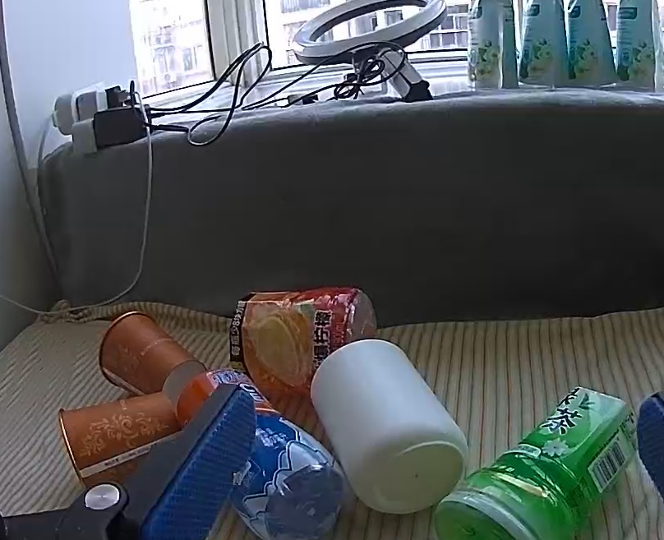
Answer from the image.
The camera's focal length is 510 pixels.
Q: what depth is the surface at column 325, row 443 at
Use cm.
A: 35.2 cm
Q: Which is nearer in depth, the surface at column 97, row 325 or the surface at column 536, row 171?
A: the surface at column 536, row 171
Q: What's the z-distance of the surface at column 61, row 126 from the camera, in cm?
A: 55.9 cm
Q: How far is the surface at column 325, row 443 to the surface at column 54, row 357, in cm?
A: 36.7 cm
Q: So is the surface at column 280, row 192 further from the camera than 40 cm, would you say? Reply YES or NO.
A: YES
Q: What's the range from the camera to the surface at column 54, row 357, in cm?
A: 52.5 cm
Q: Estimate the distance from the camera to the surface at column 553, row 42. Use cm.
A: 52.5 cm
